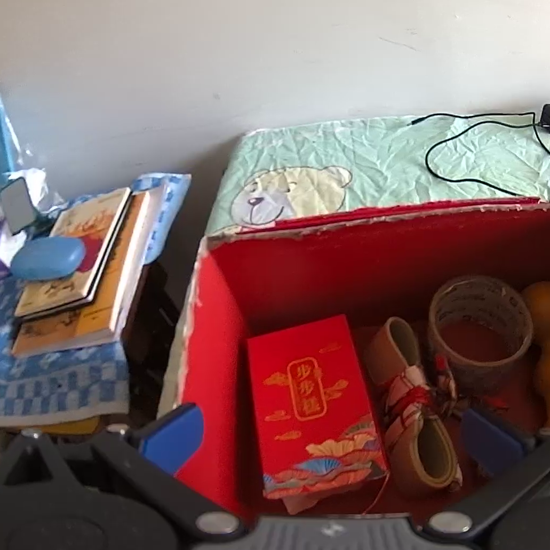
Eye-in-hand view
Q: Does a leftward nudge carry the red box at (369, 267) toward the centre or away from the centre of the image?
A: Toward the centre.
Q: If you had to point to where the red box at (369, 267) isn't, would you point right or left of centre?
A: Left.
